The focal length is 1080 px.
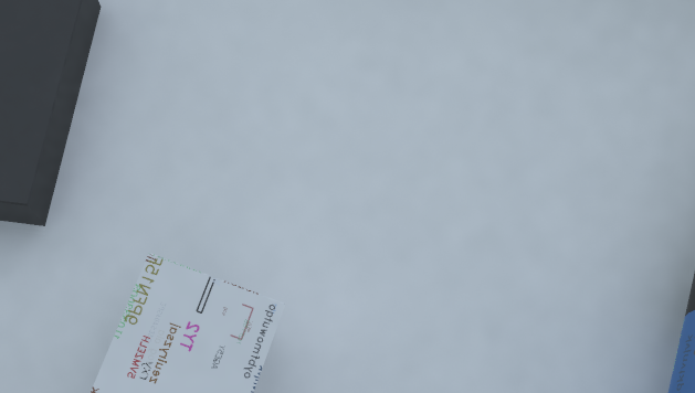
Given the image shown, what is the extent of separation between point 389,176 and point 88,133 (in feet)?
0.551

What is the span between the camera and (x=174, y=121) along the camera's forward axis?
0.605m

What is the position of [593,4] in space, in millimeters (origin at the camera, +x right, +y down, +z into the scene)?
(145, -113, 629)

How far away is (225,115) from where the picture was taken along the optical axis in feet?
1.988

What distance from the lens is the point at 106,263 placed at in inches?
22.69

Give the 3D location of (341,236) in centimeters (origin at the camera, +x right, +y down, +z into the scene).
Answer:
(-0.3, 2.2, 58.0)

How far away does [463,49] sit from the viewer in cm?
61.9

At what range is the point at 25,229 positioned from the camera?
0.583m

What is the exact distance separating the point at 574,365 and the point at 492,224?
0.086m

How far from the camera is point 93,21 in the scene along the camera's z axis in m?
0.619

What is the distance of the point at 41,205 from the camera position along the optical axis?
573 millimetres

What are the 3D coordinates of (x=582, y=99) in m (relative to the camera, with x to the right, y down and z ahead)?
(0.133, -0.055, 0.607)

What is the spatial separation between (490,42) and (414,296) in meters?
0.158

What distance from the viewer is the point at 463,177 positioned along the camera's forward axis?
1.941 feet

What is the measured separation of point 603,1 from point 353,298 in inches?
9.15

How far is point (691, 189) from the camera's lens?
588 millimetres
